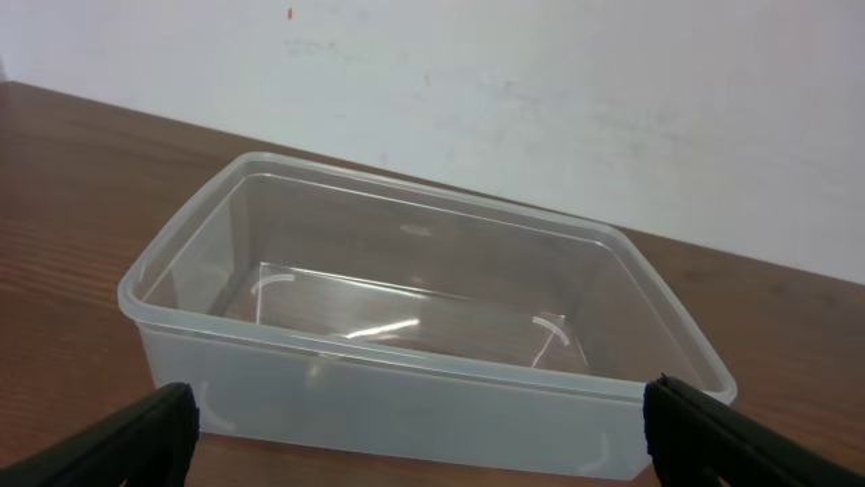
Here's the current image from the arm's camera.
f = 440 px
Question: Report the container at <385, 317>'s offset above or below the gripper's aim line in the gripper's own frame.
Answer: down 5.6 inches

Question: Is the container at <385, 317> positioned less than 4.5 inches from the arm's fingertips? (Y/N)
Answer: N

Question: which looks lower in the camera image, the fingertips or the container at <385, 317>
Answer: the fingertips

